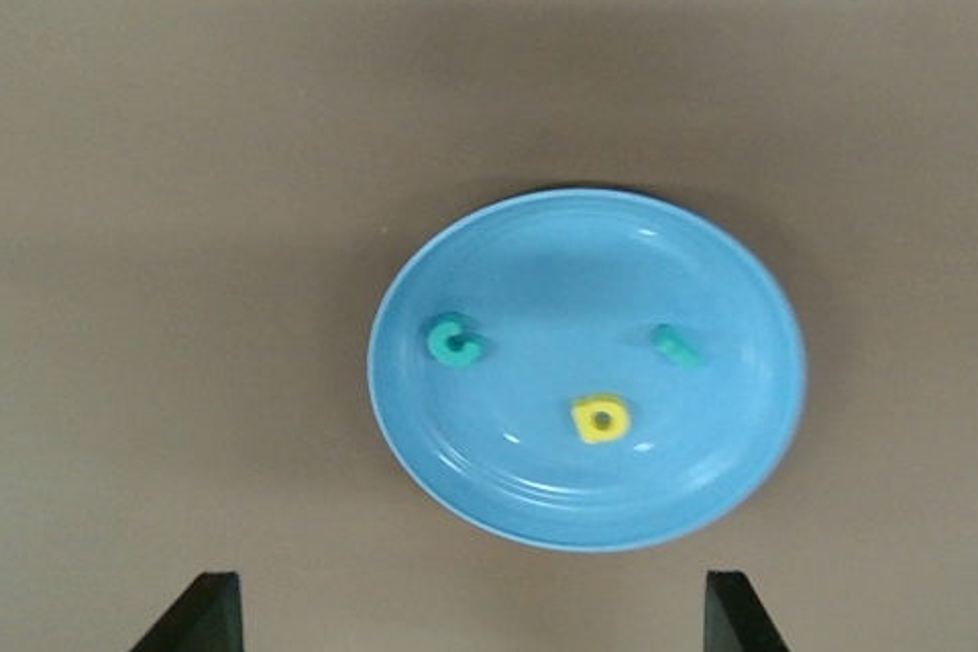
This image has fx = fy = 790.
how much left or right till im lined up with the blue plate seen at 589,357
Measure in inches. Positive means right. +1.6
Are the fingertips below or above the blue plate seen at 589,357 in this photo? below
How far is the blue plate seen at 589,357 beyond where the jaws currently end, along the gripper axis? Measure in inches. 8.5
